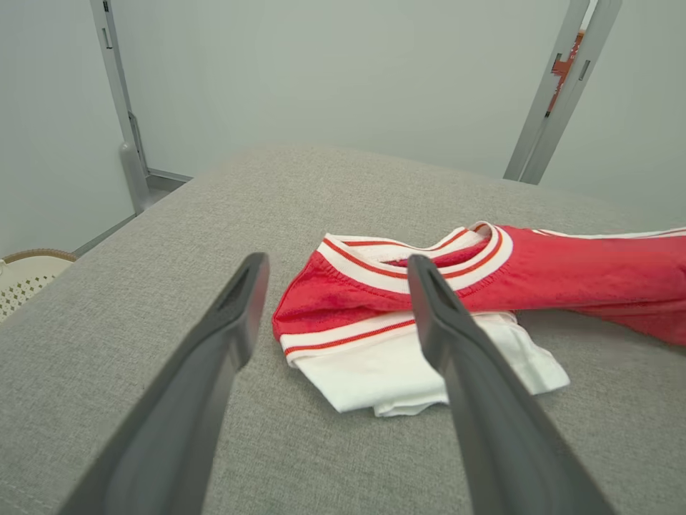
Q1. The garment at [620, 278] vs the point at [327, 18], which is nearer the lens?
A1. The garment at [620, 278].

